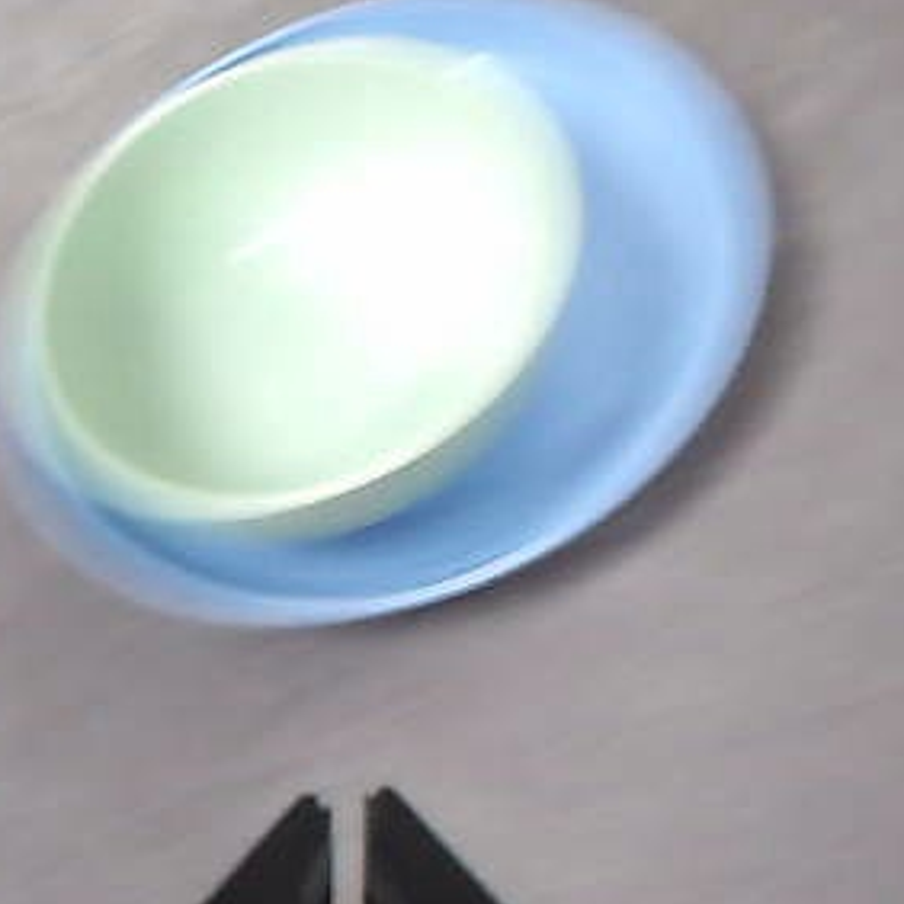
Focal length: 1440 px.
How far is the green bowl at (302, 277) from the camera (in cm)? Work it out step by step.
Physical size ≈ 13.8 cm
Edge pixels: (27, 286), (565, 286)
Size in the image = 565 − 27 = 538 px
Depth = focal length × physical size ÷ size in the image = 1440 × 13.8 ÷ 538 = 36.9 cm
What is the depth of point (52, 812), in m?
0.36
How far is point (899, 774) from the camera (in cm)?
30.9
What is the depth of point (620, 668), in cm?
33.6
